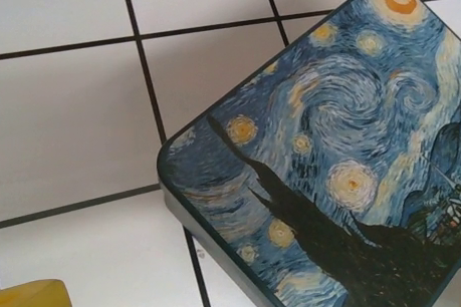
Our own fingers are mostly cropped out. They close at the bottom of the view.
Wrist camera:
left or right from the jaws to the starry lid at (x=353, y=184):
Right
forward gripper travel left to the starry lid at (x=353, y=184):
84 mm
